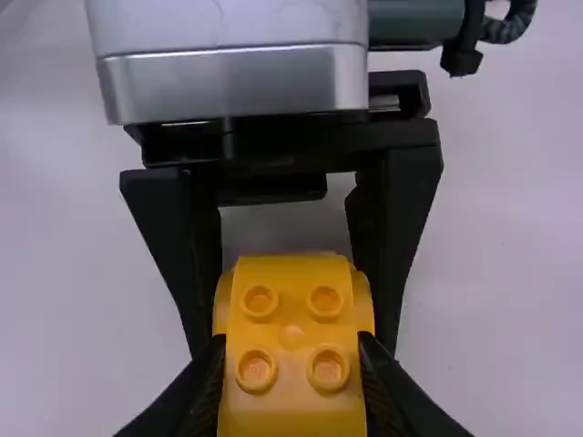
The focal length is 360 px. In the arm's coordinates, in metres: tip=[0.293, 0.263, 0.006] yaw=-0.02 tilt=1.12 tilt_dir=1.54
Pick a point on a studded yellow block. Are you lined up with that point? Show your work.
Studded yellow block: at (291, 338)
Going straight down, the gripper lands at: (295, 353)
Error right in the image ≈ 0.000 m
Error up in the image ≈ 0.002 m
Image right, in the arm's axes = (cos(yaw), sin(yaw)) = (cos(-0.02), sin(-0.02)) = (1.000, -0.020)
Image up, in the arm's axes = (-sin(yaw), cos(yaw)) = (0.020, 1.000)
Move = error right * image right + error up * image up = 0.000 * (1.000, -0.020) + 0.002 * (0.020, 1.000) = (0.000, 0.002) m
Goal = tip + move = (0.293, 0.263) + (0.000, 0.002) = (0.293, 0.265) m
Length of the move = sqrt(0.000^2 + 0.002^2) = 0.002 m
Lined up (within 0.02 m)? 0.002 < 0.02, so yes
